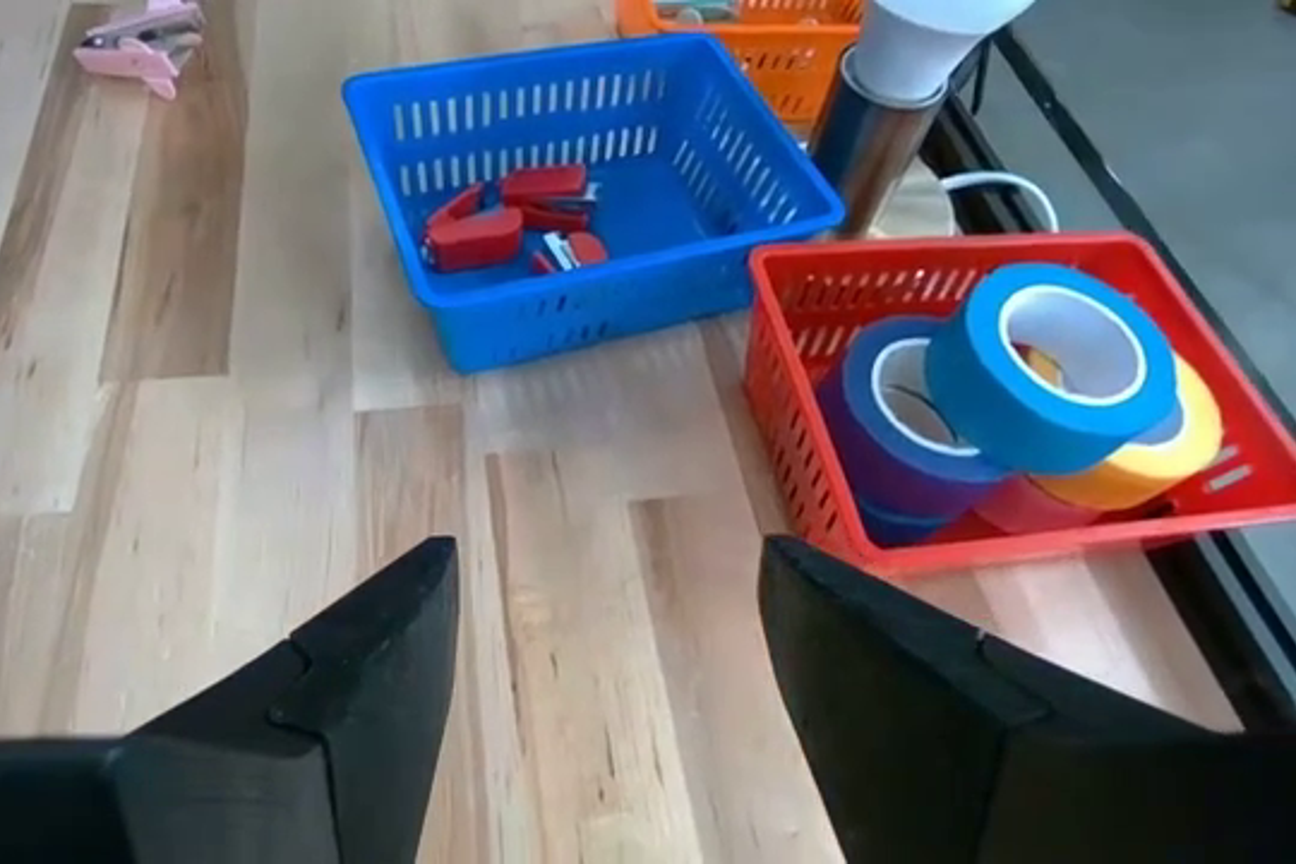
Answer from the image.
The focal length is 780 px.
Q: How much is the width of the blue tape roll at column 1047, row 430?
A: 56 millimeters
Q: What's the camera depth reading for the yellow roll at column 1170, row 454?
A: 235 millimeters
